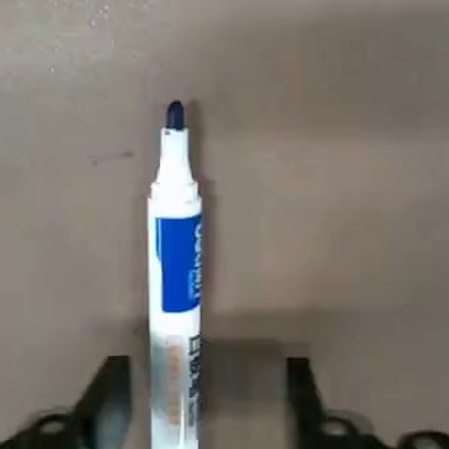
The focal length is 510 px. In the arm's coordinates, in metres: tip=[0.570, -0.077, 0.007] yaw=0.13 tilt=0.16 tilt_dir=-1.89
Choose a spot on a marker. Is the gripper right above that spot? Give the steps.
Marker: pixel (177, 315)
Spot straight below the gripper: (212, 365)
Gap right in the picture: about -0.008 m
Gap up in the picture: about 0.025 m
Picture right, in the arm's axes = (cos(yaw), sin(yaw)) = (cos(0.13), sin(0.13)) = (0.992, 0.130)
Picture up, in the arm's axes = (-sin(yaw), cos(yaw)) = (-0.130, 0.992)
Move = gap right * picture right + gap up * picture up = -0.008 * (0.992, 0.130) + 0.025 * (-0.130, 0.992) = (-0.011, 0.024) m
Goal = tip + move = (0.570, -0.077) + (-0.011, 0.024) = (0.559, -0.053) m
Length of the move = sqrt((-0.011)^2 + 0.024^2) = 0.026 m
Lined up (within 0.02 m)? 0.026 >= 0.02, so no
